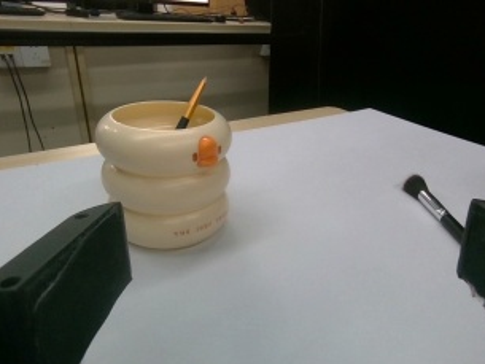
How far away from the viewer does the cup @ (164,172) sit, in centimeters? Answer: About 23.9 cm from the camera.
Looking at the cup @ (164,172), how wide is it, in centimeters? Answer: It's about 9.6 cm across.
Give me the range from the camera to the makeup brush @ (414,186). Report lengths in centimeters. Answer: It's about 38.6 cm away.
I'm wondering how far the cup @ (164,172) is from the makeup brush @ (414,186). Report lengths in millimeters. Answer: Around 281 mm, point to point.
